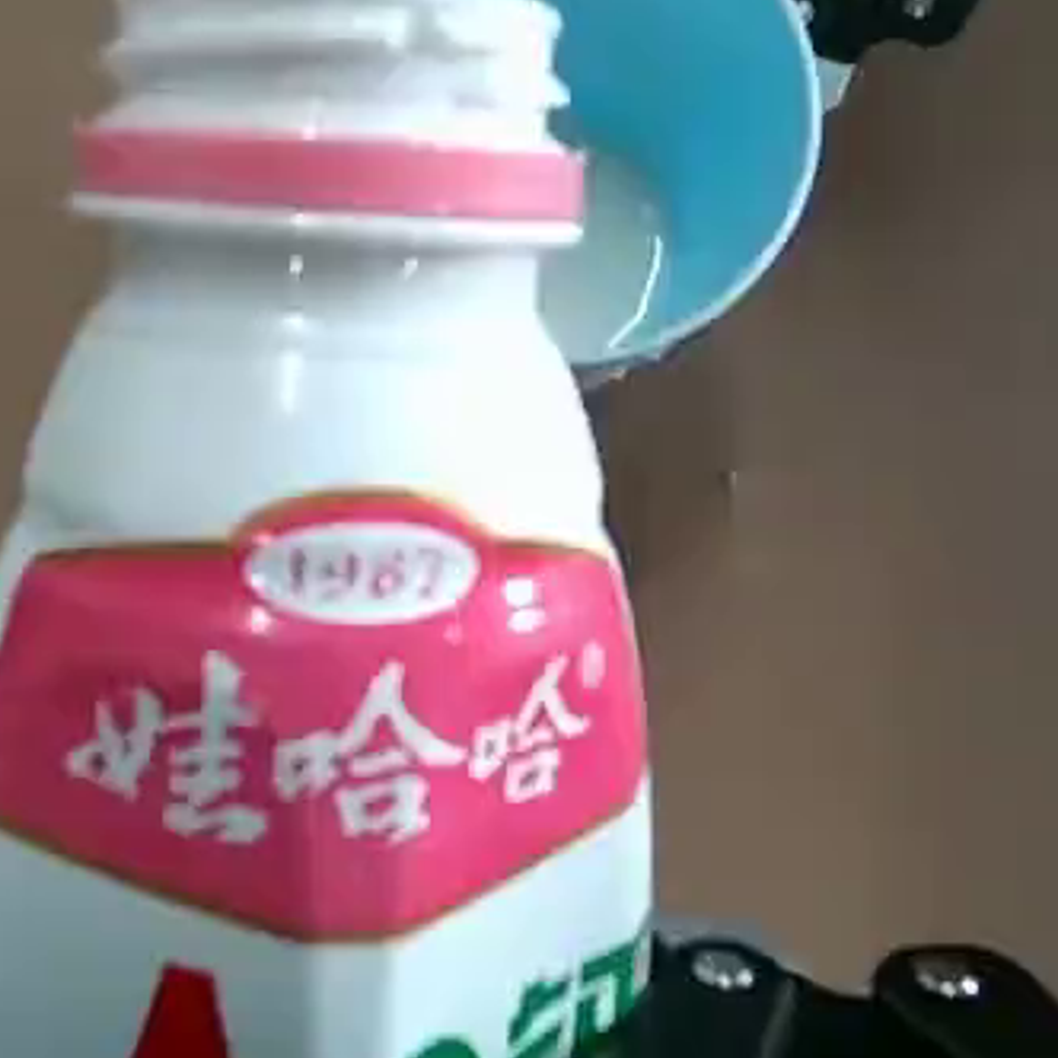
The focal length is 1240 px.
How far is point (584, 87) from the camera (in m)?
0.216
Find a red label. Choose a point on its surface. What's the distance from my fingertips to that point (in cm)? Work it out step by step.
Where the fingertips would meet: pixel (345, 839), depth ~ 15.6 cm
Red label: pixel (317, 724), depth ~ 7.5 cm
Forward = object depth - fingertip depth = 7.5 - 15.6 = -8.1 cm
Right of the fingertips ~ 0.3 cm
Down from the fingertips ~ -3.3 cm
Total distance = sqrt(forward**2 + right**2 + down**2) = sqrt((-8.1)**2 + 0.3**2 + (-3.3)**2) = 8.8 cm
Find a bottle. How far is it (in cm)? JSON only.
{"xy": [301, 842], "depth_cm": 7.5}
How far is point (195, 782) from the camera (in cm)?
7.6
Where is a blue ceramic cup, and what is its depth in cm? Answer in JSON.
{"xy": [683, 55], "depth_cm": 19.5}
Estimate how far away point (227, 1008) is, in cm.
7.6
